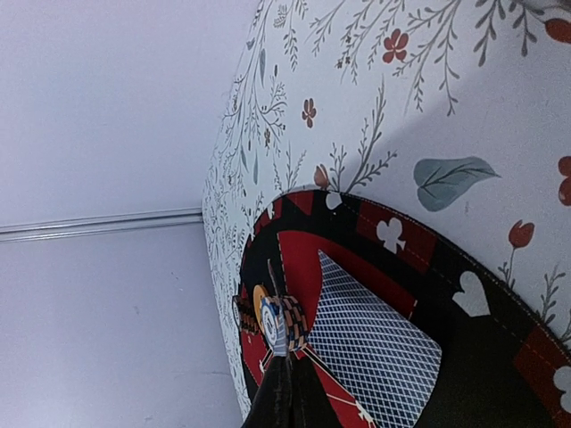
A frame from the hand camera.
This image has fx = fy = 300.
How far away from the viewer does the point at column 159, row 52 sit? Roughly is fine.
Its depth is about 25 cm.
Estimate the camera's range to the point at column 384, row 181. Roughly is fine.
About 11 cm from the camera.
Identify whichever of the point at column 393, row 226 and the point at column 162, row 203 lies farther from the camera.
The more distant is the point at column 162, row 203.
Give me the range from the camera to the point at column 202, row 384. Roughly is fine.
Its depth is about 57 cm.
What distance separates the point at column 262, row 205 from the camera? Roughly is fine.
Looks like 25 cm.
